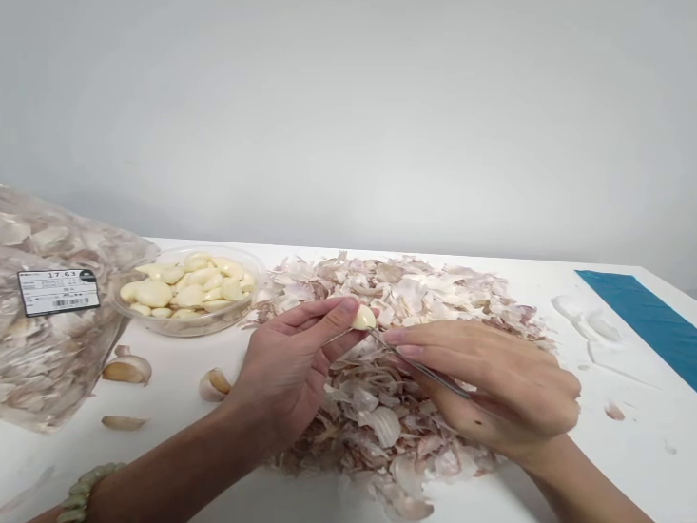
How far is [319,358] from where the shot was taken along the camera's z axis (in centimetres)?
22.3

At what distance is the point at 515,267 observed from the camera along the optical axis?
0.52m

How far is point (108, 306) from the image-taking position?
0.27m

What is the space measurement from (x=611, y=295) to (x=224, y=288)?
57.5cm

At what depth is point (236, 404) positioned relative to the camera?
174 mm

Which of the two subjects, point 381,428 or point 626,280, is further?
point 626,280

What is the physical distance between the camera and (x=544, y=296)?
1.461 ft

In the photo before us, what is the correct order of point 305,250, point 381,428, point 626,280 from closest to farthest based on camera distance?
1. point 381,428
2. point 305,250
3. point 626,280

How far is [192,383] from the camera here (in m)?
0.28

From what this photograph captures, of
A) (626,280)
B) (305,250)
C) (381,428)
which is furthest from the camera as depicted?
(626,280)

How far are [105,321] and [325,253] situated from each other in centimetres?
27.8

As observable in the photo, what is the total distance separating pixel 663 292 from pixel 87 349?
79.2 cm

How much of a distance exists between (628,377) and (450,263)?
270mm

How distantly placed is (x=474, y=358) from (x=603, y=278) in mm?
544

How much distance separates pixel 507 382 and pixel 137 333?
0.33 metres

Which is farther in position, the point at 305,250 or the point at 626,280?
the point at 626,280

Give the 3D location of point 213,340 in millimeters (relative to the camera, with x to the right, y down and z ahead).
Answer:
(-138, 106, 325)

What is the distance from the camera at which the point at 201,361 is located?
30.7cm

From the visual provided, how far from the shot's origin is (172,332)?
30.2cm

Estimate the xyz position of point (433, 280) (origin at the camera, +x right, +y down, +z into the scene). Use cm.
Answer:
(9.2, 2.6, 32.6)

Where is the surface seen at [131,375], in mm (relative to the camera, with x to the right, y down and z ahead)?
(-182, 126, 272)

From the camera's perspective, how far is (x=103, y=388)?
27.0cm
